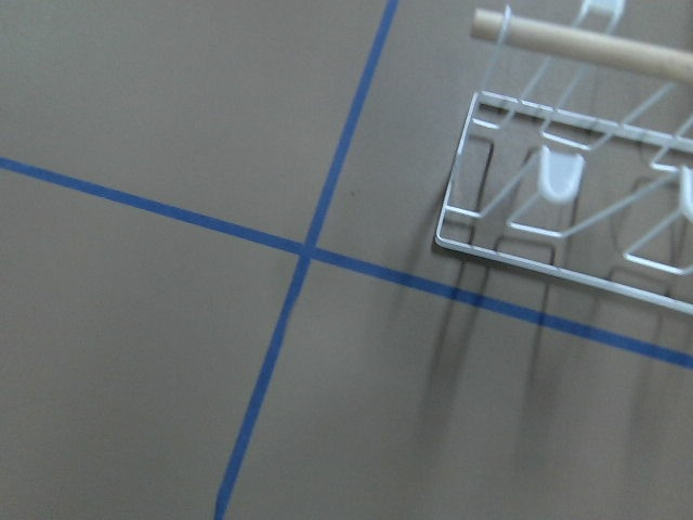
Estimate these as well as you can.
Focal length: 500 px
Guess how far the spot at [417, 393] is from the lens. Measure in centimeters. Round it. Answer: Maybe 37 centimeters.
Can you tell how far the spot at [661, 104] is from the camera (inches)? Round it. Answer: Around 16 inches.
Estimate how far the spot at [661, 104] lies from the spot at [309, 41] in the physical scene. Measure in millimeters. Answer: Roughly 303 millimeters.
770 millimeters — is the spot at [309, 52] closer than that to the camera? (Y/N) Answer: Y
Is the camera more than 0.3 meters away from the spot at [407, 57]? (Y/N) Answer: Y
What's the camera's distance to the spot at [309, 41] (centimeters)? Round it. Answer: Around 45 centimeters.
